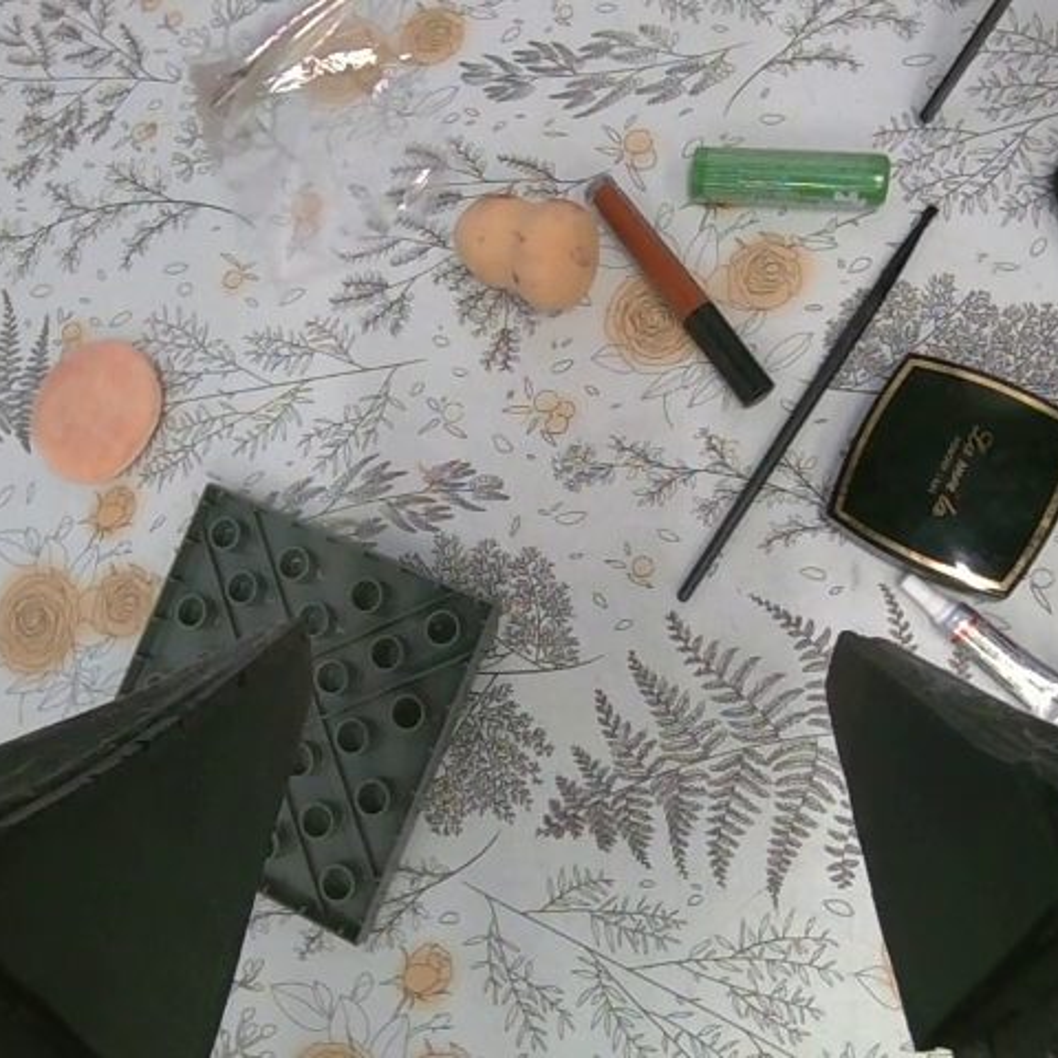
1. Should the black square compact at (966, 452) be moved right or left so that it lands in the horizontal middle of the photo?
left
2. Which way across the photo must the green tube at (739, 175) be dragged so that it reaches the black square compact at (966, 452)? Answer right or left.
right
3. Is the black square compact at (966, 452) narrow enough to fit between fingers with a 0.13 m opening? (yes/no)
yes
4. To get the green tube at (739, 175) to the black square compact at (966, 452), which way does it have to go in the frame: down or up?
down
